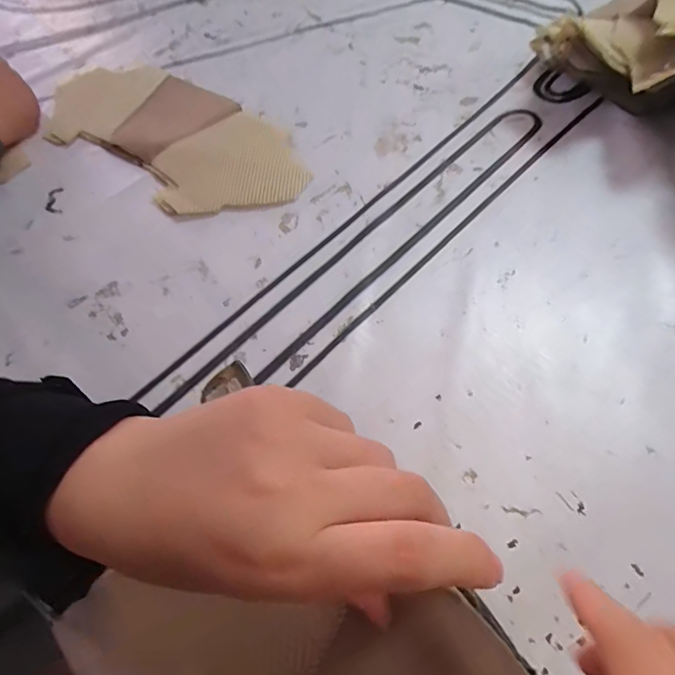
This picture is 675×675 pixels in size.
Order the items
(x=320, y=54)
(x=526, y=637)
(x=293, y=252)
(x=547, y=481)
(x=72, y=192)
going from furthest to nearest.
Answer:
(x=320, y=54) → (x=72, y=192) → (x=293, y=252) → (x=547, y=481) → (x=526, y=637)

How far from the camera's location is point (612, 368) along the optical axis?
12.38 inches

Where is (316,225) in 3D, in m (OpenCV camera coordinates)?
(-0.018, -0.096, 0.404)

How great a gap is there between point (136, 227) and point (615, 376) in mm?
395

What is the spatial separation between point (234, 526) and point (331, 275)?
0.258 meters

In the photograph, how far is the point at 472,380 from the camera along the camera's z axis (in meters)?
0.318

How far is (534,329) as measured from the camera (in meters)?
0.334

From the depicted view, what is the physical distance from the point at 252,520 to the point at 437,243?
0.972 feet

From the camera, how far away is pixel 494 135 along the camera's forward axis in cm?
44.4

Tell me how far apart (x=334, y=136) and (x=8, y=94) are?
379 millimetres

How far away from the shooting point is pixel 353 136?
1.506 feet

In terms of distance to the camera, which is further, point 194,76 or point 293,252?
point 194,76

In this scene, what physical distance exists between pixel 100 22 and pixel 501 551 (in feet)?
2.553

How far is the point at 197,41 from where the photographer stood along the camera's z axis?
57.7cm

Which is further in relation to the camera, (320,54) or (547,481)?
(320,54)

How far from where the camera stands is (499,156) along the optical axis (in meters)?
0.427

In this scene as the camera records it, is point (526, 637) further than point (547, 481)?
No

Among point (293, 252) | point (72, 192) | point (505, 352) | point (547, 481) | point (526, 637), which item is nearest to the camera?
point (526, 637)

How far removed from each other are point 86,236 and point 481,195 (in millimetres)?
352

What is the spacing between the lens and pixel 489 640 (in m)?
0.179

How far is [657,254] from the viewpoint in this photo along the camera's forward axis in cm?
35.5

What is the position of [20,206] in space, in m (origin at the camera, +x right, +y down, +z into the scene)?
(-0.302, -0.125, 0.445)

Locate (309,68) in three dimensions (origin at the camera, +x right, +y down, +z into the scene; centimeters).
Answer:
(-3.1, -29.9, 51.8)
